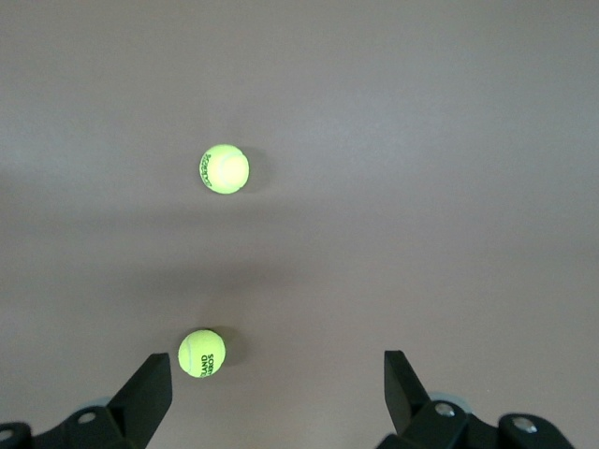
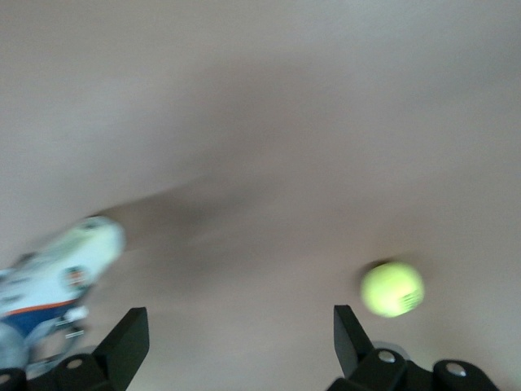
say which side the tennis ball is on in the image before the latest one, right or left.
left
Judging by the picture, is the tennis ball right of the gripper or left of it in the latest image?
right
